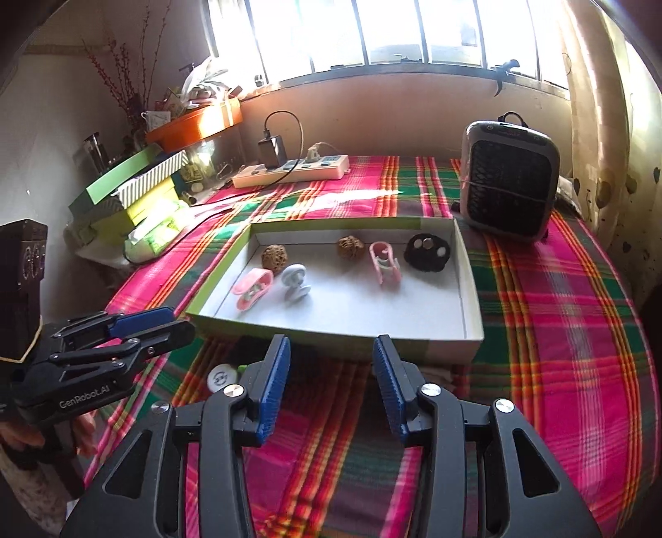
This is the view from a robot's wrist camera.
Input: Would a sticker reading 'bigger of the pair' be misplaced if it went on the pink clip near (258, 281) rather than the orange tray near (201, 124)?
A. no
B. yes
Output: B
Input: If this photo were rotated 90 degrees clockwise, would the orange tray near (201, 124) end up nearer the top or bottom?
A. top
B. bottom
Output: A
